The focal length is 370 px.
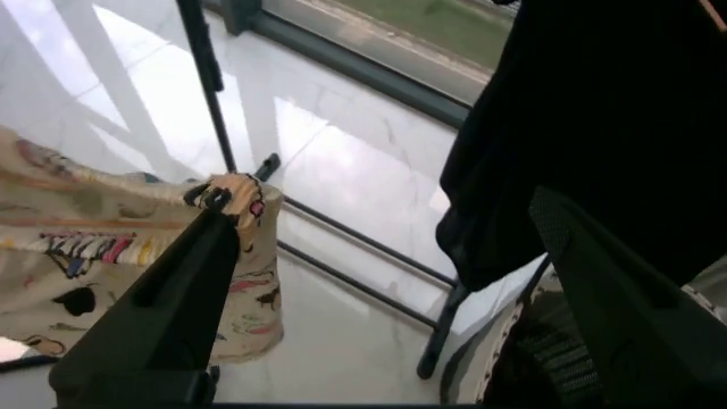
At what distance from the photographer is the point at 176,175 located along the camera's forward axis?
1273mm

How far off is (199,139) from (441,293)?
1.035 m

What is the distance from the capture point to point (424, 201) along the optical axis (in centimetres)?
133.0

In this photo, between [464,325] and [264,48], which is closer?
[464,325]

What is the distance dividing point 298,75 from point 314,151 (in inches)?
17.68

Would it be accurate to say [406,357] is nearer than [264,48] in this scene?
Yes

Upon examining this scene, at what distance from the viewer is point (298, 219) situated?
4.069 ft

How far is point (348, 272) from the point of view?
1.155 meters

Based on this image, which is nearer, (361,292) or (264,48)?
(361,292)

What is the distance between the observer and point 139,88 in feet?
4.933

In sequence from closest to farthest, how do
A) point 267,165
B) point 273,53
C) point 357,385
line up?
point 357,385, point 267,165, point 273,53

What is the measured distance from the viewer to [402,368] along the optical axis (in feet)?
3.334

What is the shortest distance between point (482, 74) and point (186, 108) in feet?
3.722

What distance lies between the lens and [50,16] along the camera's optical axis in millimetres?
1695

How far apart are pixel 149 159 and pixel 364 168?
30.29 inches

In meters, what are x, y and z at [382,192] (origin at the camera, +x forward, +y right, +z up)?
(1.337, 0.074, 0.042)

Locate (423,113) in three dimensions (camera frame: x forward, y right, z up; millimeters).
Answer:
(1555, 258, 383)

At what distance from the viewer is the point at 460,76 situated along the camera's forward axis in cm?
131.3

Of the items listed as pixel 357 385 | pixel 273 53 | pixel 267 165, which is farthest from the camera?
pixel 273 53

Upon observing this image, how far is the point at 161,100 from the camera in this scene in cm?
147.7

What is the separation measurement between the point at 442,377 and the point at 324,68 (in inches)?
52.49

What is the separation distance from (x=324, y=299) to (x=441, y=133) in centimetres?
83.6

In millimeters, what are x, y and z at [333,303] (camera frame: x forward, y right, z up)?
(1093, -83, -295)
